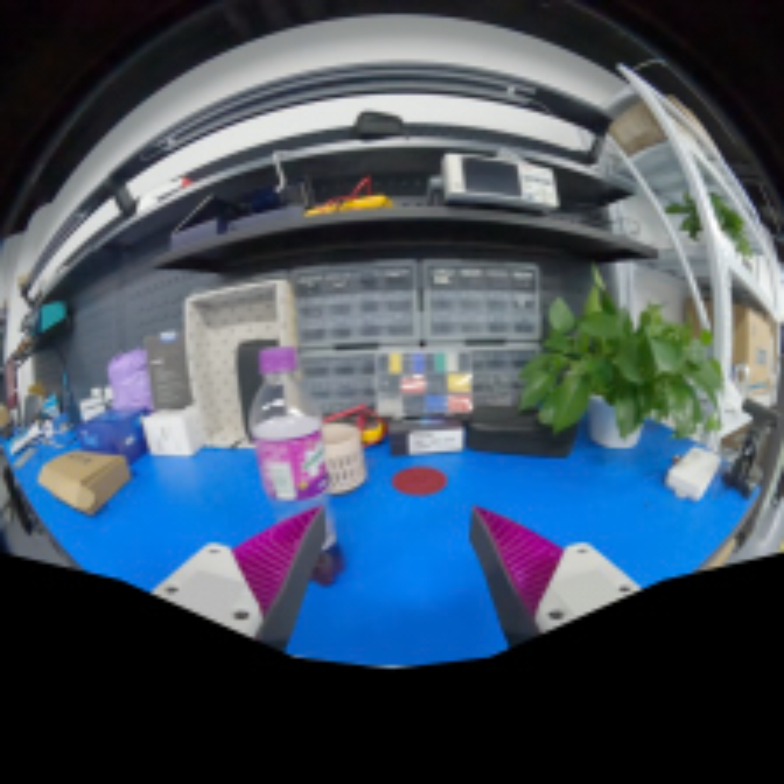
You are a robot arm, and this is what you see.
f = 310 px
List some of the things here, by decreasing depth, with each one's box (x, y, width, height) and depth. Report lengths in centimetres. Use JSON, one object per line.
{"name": "beige plastic basket", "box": [186, 280, 112, 168], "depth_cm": 62.7}
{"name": "white small box", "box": [144, 406, 62, 49], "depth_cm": 54.7}
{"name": "black storage case", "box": [466, 406, 112, 52], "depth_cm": 53.3}
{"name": "red round coaster", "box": [392, 469, 56, 28], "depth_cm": 47.5}
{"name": "beige plastic basket", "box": [322, 424, 46, 70], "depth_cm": 42.5}
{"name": "plastic bottle", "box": [248, 346, 95, 238], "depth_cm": 22.2}

